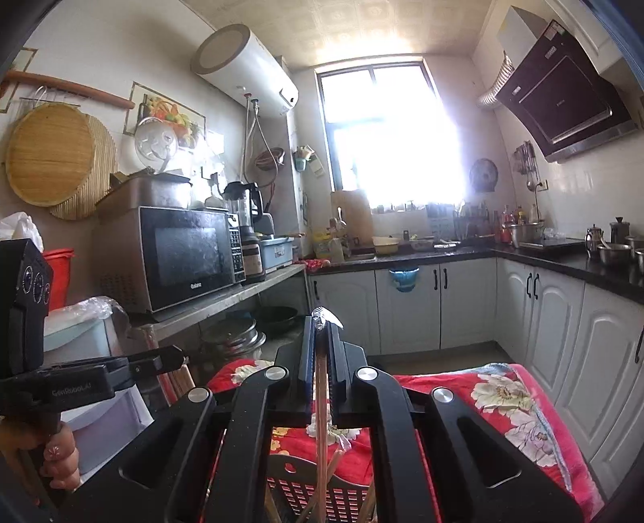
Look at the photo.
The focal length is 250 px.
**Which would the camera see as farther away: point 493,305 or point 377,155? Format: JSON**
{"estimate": "point 377,155"}

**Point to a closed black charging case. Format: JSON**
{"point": null}

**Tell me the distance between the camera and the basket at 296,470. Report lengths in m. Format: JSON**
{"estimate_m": 0.18}

